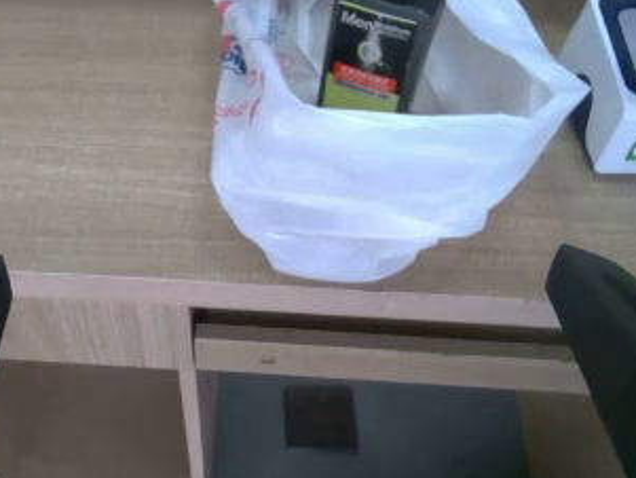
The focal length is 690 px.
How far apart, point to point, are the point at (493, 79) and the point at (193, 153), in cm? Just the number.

19.0

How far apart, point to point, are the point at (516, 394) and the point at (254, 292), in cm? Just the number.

84.9

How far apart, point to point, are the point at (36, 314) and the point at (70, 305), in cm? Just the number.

2.7

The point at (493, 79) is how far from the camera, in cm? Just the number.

44.9

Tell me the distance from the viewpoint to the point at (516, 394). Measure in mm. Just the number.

1147

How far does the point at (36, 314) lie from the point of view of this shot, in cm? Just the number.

44.2

